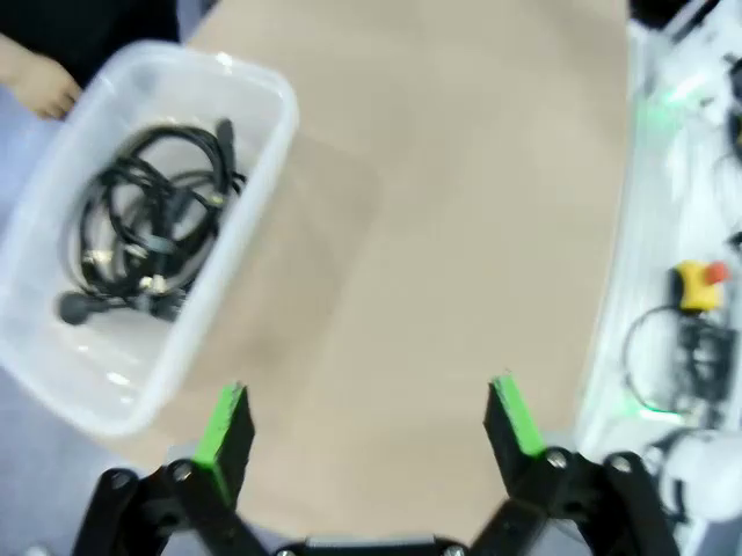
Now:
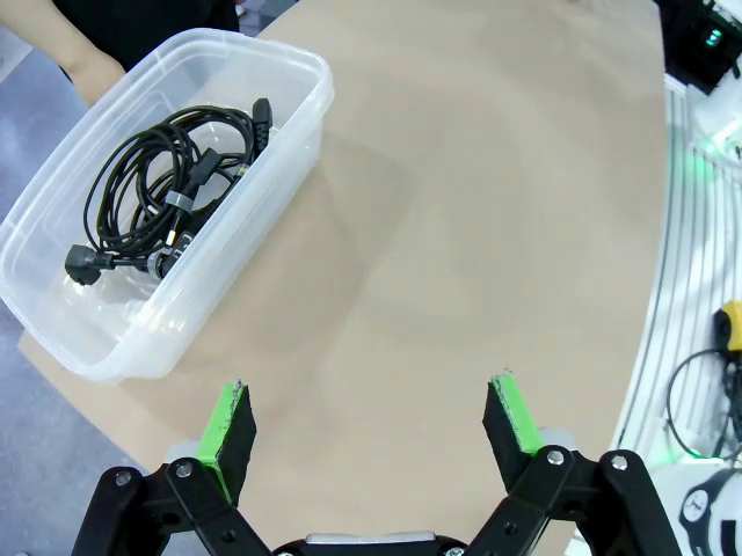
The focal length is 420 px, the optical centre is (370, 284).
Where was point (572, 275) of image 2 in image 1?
[534, 264]
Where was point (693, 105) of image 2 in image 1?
[657, 55]
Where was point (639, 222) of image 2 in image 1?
[598, 204]
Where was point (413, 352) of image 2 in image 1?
[393, 352]
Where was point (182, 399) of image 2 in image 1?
[192, 418]
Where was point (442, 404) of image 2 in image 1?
[423, 396]
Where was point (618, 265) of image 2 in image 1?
[577, 250]
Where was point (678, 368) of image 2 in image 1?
[634, 324]
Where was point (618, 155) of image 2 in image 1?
[579, 135]
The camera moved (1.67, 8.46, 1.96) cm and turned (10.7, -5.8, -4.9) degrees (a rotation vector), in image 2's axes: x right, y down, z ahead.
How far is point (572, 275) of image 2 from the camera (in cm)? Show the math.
Same point in image 1: (534, 264)
Lens distortion: too large to triangulate
Depth ≈ 39.2 cm
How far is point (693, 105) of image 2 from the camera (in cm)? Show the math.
Same point in image 1: (657, 55)
Lens distortion: too large to triangulate
Depth ≈ 70.8 cm
